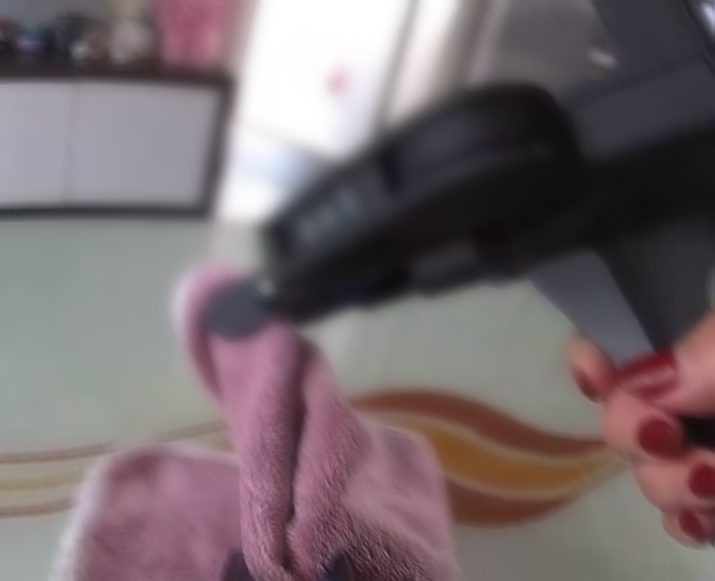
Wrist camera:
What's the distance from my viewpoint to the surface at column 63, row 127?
Around 1.50 metres
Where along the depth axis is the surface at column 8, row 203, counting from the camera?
Around 1.53 metres
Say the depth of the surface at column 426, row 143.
Around 0.13 metres
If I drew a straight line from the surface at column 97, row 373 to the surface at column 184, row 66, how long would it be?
Around 1.48 metres
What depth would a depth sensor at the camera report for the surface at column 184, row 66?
Around 1.67 metres
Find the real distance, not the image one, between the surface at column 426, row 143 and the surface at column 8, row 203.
Around 1.71 metres
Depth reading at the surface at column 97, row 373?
Around 0.40 metres
